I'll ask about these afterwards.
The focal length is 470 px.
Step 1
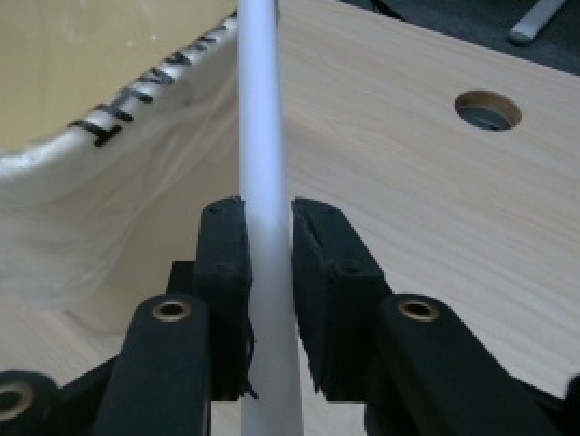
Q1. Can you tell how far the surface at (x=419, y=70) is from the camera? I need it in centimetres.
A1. 41.8

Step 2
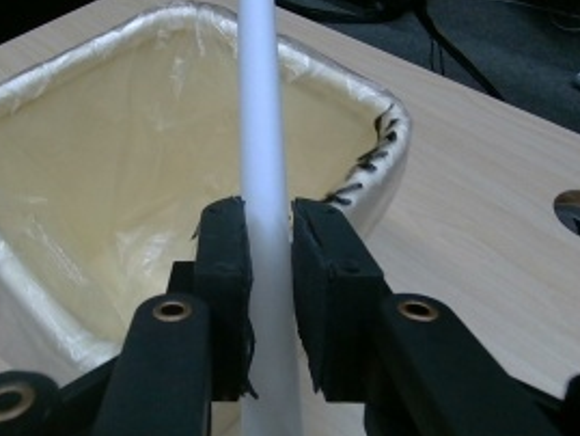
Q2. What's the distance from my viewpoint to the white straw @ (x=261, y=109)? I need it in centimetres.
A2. 14.0

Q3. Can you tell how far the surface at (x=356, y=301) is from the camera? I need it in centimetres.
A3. 7.8

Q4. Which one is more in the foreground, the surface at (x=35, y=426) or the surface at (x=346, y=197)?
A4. surface at (x=35, y=426)

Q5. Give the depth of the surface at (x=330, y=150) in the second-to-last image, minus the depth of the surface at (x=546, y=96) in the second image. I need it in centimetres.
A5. -110.4

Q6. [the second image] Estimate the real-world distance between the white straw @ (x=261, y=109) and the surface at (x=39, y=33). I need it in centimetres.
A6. 47.5

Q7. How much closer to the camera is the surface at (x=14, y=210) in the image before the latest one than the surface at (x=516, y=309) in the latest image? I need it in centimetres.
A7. 17.0

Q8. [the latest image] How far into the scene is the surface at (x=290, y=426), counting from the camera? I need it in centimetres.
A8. 9.2

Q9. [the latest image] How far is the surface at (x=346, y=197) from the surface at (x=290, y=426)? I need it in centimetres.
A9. 8.8

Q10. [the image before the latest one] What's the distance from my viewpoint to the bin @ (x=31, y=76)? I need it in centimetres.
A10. 27.2

